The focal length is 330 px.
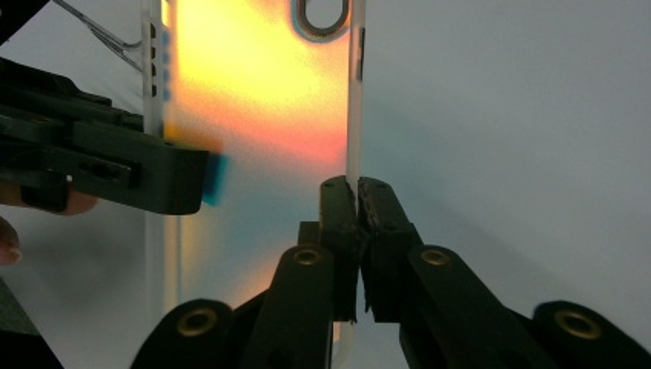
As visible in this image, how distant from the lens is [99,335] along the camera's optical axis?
0.204m

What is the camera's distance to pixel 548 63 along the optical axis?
0.207m

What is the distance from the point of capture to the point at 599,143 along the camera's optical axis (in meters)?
0.185

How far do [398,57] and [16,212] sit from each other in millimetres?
305

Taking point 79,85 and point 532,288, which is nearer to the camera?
point 532,288

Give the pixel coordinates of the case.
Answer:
(252, 99)

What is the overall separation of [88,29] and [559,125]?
391mm

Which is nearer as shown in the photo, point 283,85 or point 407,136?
point 283,85

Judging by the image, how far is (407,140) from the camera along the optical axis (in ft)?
0.684

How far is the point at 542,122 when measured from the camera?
19.6cm

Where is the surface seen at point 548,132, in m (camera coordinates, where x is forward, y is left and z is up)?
(0.192, -0.130, 0.030)

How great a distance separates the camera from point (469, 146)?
19.9 cm

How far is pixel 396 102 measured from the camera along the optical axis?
219 millimetres

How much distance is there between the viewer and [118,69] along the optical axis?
283mm

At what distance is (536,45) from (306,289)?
0.233 metres

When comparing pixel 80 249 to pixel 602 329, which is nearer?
pixel 602 329

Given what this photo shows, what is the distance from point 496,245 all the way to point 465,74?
0.111 metres

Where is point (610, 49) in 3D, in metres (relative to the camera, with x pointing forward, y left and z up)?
(0.202, -0.174, 0.082)
